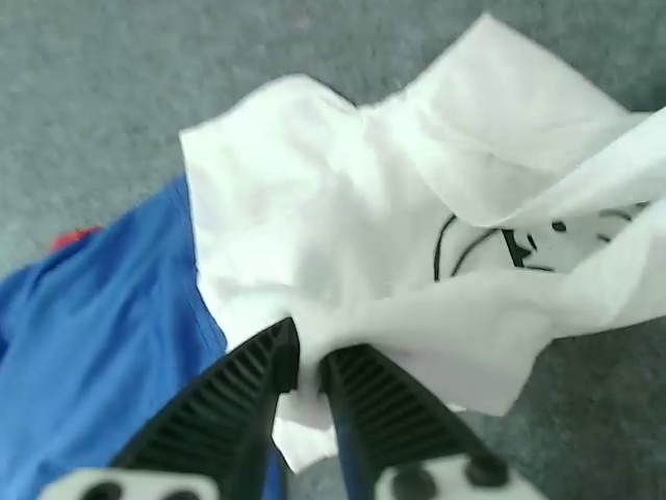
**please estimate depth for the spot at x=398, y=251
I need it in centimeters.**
About 25.5cm

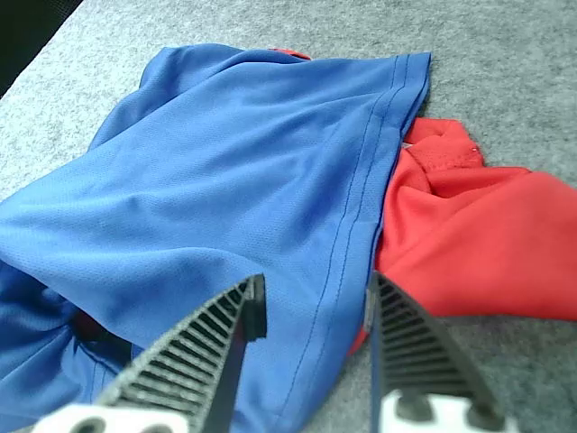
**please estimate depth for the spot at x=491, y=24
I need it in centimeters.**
About 24.4cm

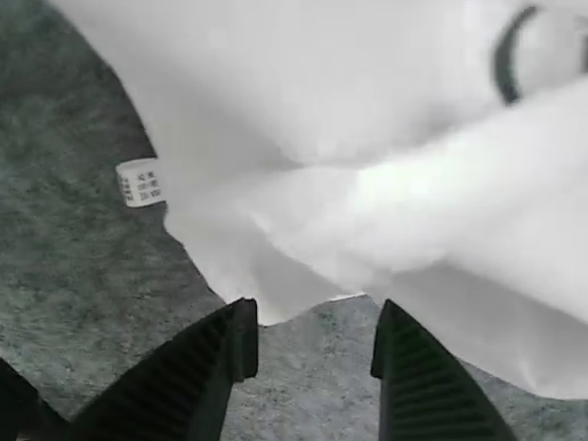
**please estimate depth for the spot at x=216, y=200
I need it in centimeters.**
About 15.3cm

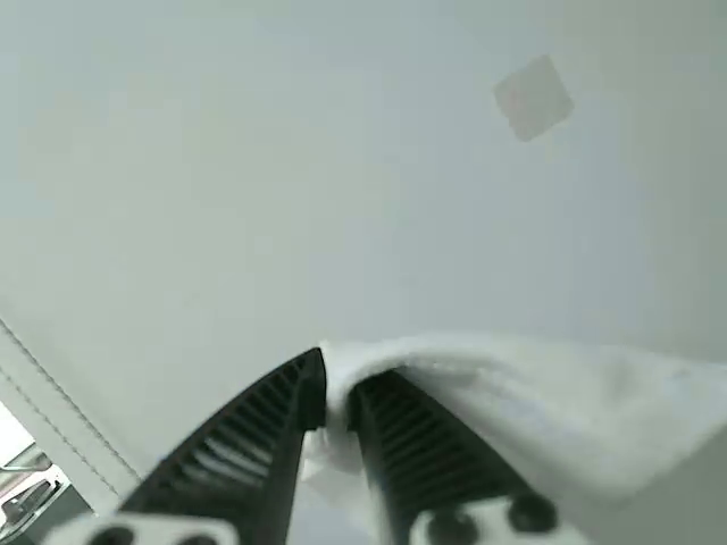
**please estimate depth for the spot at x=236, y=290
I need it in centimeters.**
About 50.0cm

